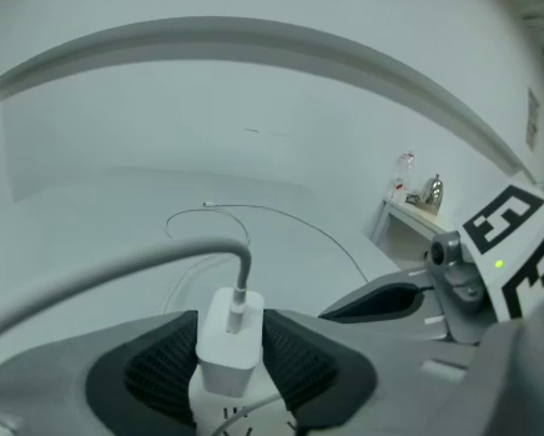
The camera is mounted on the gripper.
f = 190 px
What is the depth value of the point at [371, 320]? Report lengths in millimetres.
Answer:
133 millimetres.
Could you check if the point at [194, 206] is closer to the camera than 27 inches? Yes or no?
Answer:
yes
